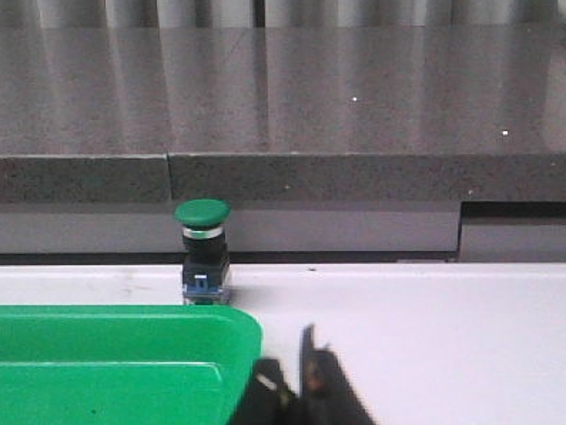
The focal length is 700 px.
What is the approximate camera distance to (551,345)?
45.0 centimetres

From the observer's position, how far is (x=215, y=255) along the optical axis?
18.97 inches

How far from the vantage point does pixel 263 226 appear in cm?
55.8

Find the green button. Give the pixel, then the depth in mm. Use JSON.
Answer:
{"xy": [206, 250], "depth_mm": 477}

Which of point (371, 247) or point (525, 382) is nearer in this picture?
point (525, 382)

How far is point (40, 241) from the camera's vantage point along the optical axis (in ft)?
1.87

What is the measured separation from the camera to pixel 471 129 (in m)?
0.57

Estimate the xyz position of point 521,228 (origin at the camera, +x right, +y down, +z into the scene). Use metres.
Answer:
(0.186, 0.013, 0.550)

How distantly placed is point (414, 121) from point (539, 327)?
205mm

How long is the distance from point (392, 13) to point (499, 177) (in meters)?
0.66

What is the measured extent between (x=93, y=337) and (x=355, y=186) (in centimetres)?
21.8

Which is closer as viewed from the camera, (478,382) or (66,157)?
(478,382)

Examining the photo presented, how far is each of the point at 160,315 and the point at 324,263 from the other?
17.4 centimetres

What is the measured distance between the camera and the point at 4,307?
448 mm

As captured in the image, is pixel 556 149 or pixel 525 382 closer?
pixel 525 382

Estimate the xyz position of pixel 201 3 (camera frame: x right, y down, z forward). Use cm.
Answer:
(-13.1, -33.6, 113.7)

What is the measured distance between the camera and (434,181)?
0.52 meters

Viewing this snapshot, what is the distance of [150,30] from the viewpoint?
105.3 centimetres
